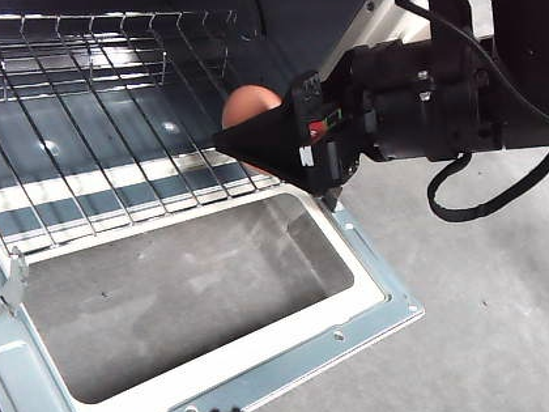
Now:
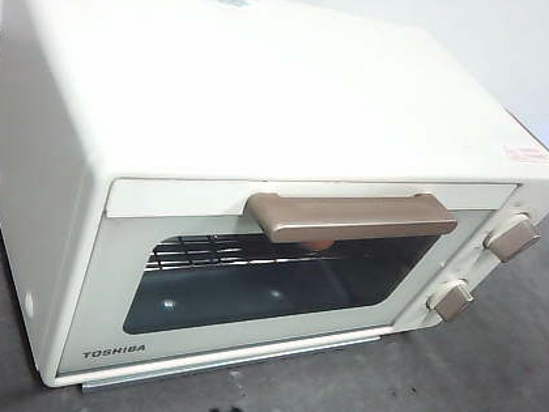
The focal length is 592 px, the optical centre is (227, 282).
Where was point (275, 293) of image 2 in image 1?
[168, 126]
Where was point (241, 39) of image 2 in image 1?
out of view
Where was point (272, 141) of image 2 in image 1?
out of view
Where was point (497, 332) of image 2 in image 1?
hidden
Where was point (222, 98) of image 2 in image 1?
out of view
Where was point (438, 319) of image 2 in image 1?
hidden
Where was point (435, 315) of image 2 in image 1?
hidden
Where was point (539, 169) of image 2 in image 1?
out of view
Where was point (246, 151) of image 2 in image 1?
out of view
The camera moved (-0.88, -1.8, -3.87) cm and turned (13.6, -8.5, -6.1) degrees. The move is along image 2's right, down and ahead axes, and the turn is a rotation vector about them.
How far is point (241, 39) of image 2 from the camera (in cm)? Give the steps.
Same point in image 1: out of view, so can't triangulate
Depth by eye ≈ 38.3 cm
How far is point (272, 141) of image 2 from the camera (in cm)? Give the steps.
Same point in image 1: out of view, so can't triangulate
Depth by eye ≈ 31.4 cm
